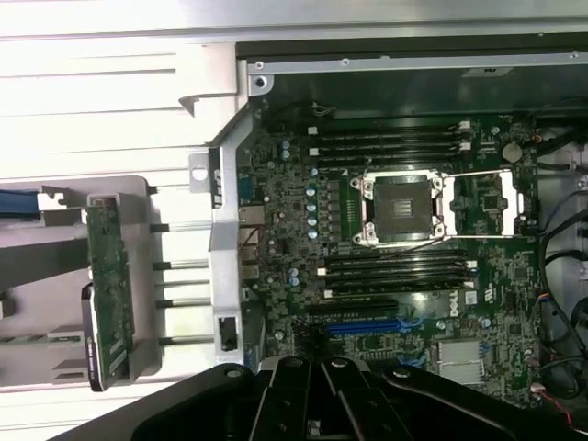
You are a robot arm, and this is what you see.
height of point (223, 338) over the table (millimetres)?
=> 167mm
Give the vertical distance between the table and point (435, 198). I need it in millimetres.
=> 18mm
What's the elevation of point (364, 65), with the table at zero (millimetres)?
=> 162mm
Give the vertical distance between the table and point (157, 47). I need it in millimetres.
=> 0mm
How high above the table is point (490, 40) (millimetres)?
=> 164mm
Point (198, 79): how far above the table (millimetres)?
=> 166mm
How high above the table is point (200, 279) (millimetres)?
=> 0mm
